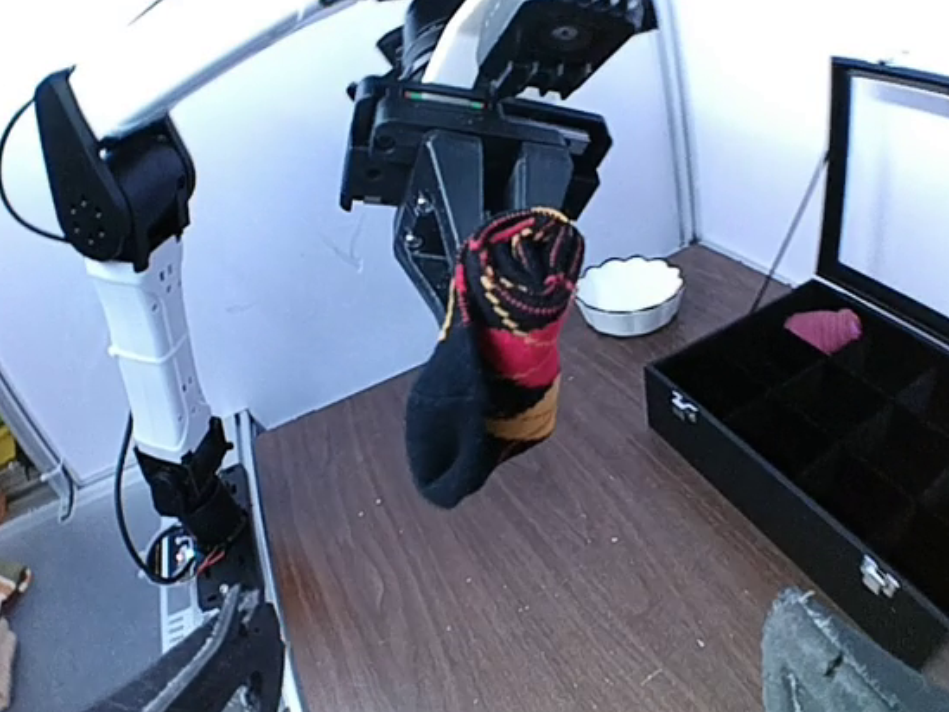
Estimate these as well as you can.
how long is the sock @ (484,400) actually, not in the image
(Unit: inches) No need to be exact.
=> about 3in
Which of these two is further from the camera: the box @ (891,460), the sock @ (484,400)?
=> the box
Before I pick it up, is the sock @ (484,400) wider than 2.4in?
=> no
